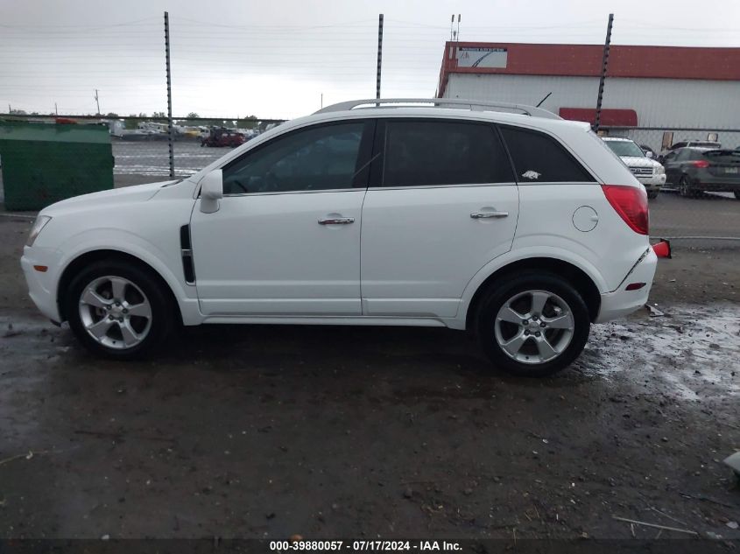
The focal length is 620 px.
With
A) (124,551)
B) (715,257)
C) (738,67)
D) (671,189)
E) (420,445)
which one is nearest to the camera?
(124,551)

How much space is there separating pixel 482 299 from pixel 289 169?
164cm

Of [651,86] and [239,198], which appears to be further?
[651,86]

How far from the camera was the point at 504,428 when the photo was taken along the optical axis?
3658 mm

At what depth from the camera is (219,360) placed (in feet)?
15.1

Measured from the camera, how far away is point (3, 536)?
8.64 feet

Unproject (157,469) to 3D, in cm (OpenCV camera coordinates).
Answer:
(-109, 98, 315)

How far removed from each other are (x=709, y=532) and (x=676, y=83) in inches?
1565

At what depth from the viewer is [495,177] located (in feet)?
13.9

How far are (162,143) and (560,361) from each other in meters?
14.4

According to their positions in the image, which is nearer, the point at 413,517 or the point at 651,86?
the point at 413,517

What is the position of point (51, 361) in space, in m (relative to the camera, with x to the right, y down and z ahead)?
(-2.33, 0.61, 4.51)

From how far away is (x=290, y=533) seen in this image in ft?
8.88

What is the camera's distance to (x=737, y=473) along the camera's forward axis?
3.06m

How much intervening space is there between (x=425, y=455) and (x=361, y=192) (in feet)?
6.02

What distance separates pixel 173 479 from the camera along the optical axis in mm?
3074

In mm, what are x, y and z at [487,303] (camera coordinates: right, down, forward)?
(809, 181, 4254)

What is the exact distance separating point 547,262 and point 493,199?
1.90ft

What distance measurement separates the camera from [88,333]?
442cm

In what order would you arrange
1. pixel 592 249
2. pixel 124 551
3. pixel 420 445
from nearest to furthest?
pixel 124 551, pixel 420 445, pixel 592 249

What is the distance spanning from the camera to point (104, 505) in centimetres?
285

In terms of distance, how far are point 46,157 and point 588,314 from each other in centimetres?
910
